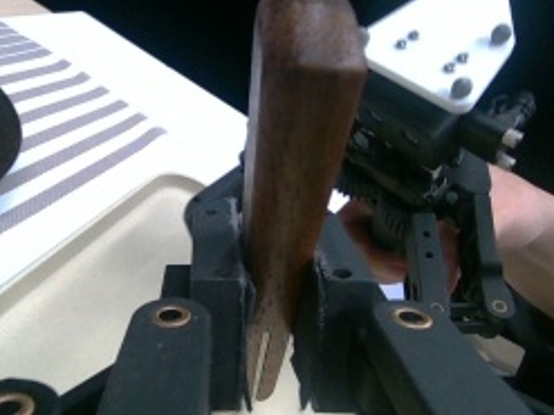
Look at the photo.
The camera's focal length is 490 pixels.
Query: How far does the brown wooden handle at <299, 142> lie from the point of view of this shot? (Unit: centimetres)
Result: 6.6 centimetres
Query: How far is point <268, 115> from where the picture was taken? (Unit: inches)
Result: 2.5 inches
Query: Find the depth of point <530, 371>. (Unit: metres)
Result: 0.404 metres
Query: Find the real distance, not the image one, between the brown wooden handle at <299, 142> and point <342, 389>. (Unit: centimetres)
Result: 4.4 centimetres
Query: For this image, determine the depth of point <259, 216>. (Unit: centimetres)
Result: 7.8 centimetres
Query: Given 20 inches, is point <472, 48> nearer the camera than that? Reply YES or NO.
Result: YES
